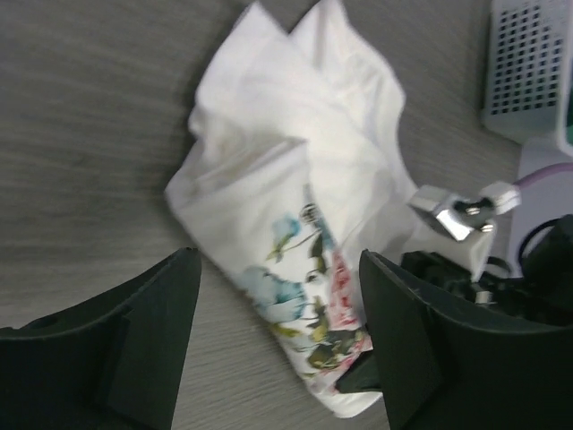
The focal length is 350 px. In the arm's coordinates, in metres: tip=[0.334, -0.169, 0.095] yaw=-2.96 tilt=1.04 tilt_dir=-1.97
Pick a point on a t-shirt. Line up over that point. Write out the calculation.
T-shirt: pixel (286, 179)
Going straight down, the gripper lands at: (207, 245)
Offset right in the image ≈ 0.037 m
Offset up in the image ≈ 0.035 m
Image right, in the arm's axes = (cos(yaw), sin(yaw)) = (cos(-2.96), sin(-2.96)) = (-0.984, -0.181)
Image up, in the arm's axes = (-sin(yaw), cos(yaw)) = (0.181, -0.984)
Move = offset right × image right + offset up × image up = 0.037 × (-0.984, -0.181) + 0.035 × (0.181, -0.984) = (-0.030, -0.041) m
New position = tip + move = (0.334, -0.169) + (-0.030, -0.041) = (0.304, -0.210) m
Distance to move = √((-0.030)² + (-0.041)²) = 0.051 m
Lined up before the move (within 0.02 m)? 0.051 ≥ 0.02, so no
